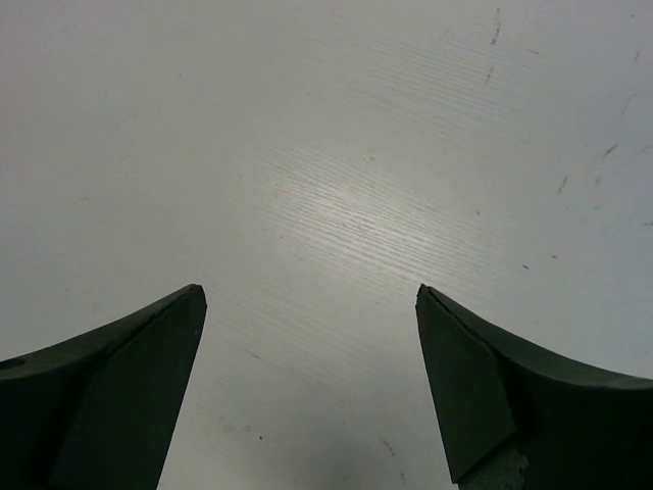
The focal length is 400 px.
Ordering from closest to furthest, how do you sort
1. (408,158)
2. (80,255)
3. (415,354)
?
(415,354)
(408,158)
(80,255)

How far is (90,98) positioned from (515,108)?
14.48 inches

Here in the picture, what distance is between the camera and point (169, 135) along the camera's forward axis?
0.343 m

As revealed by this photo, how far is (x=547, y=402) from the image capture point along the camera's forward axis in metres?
0.063

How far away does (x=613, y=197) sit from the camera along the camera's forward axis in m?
0.288

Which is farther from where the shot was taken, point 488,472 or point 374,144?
point 374,144

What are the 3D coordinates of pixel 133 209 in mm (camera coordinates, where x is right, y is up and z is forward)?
(-164, 35, 336)

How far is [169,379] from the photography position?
0.390ft

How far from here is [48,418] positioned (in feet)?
0.222

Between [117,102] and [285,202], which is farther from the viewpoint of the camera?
[117,102]

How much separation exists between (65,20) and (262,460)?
434 millimetres

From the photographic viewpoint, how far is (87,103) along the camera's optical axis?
360 millimetres

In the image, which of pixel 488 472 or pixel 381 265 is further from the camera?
pixel 381 265

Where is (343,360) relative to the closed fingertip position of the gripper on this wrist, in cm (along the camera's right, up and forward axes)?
(1.8, -6.4, 14.3)

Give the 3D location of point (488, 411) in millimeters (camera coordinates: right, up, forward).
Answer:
(35, -35, 86)

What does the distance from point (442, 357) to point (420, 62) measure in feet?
0.923

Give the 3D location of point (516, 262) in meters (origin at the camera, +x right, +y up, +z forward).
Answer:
(0.138, -0.009, 0.289)

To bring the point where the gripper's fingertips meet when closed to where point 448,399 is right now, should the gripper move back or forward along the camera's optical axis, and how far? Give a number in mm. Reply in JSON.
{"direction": "back", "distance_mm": 36}

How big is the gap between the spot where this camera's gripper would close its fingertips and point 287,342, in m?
0.161

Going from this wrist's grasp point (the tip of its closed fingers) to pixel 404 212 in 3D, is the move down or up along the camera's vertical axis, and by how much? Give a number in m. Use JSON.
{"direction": "up", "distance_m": 0.046}

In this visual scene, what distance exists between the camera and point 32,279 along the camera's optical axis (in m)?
0.337

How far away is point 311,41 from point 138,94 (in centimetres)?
16.1

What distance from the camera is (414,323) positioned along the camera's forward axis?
0.291 meters

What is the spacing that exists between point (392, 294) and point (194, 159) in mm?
198

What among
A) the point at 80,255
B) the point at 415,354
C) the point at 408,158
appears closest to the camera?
the point at 415,354

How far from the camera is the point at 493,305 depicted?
286 millimetres

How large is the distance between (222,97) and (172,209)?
106mm
